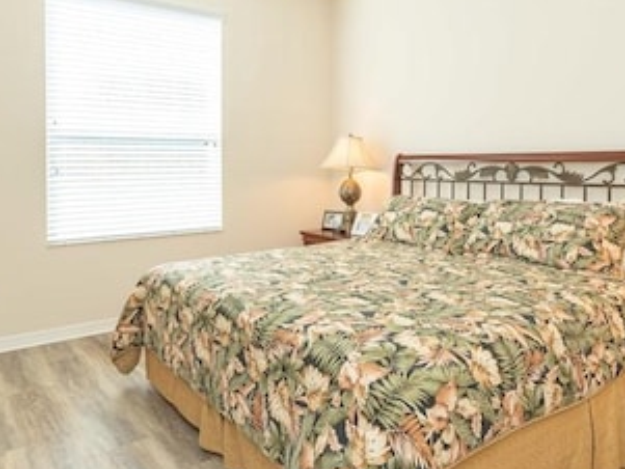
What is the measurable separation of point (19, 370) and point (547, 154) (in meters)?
3.28

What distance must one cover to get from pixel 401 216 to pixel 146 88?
206cm

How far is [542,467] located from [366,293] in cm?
81

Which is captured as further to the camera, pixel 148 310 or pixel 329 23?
pixel 329 23

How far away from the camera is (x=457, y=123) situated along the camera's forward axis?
12.3 ft

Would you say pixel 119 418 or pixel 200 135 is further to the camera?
pixel 200 135

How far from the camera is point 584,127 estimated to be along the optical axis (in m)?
3.05

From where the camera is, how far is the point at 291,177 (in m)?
4.75

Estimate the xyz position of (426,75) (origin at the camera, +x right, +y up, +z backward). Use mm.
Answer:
(844, 1184, -3942)

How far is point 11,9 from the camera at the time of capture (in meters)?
3.31

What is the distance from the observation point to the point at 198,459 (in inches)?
90.9

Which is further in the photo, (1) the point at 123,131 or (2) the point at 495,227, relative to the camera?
(1) the point at 123,131

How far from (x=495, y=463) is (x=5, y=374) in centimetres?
268

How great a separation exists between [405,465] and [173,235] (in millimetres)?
3078

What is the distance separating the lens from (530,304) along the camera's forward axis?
2007 millimetres

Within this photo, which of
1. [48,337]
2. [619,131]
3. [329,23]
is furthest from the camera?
[329,23]

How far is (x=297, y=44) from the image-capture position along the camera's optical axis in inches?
182

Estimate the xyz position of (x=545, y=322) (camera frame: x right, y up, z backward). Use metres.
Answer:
(0.78, -0.29, -1.89)

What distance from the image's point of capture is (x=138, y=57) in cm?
383

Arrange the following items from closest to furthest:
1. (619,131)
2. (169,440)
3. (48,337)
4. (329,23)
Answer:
(169,440) < (619,131) < (48,337) < (329,23)

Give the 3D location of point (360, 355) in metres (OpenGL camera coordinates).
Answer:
(0.13, -0.33, -1.58)

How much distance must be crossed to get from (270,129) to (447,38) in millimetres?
1614

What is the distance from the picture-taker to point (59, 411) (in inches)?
107
